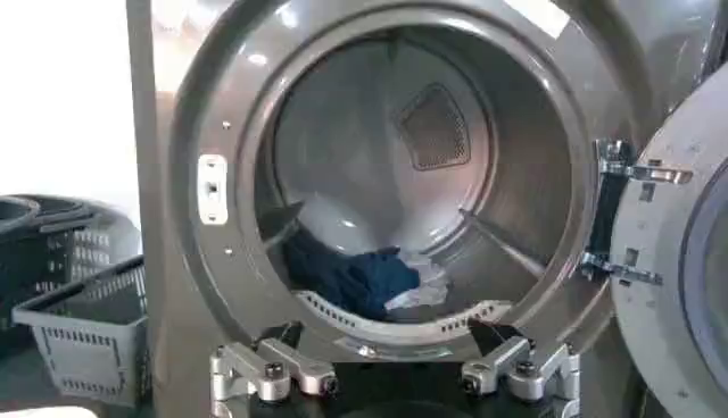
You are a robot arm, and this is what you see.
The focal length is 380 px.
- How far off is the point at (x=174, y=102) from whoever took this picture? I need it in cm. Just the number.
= 5.6
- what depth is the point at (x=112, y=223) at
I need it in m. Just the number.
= 0.155
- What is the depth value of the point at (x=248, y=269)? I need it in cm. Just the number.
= 6.4
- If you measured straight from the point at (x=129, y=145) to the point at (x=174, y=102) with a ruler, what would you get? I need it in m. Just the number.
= 0.109
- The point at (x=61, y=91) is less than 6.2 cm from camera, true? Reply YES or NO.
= NO
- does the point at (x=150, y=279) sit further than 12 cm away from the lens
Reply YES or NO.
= NO
